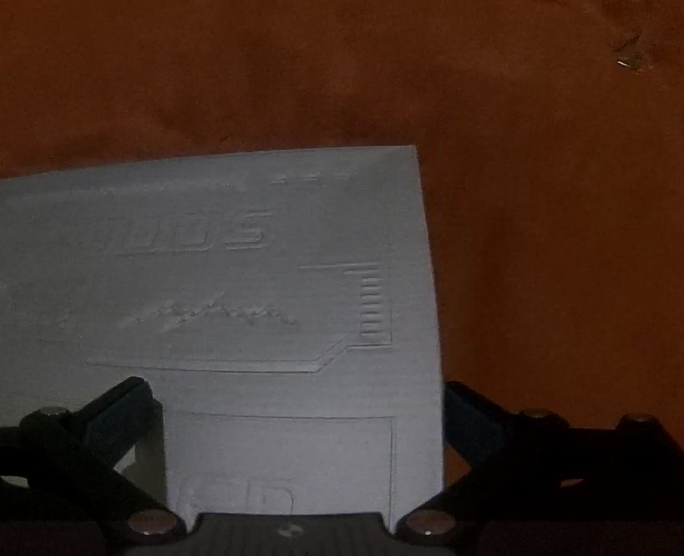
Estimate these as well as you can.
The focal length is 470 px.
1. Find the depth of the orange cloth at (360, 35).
32.6 centimeters
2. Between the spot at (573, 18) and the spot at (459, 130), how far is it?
18.1 centimeters
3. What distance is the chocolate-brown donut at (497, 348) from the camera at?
I can't answer that: there isn't a chocolate-brown donut in the photo.
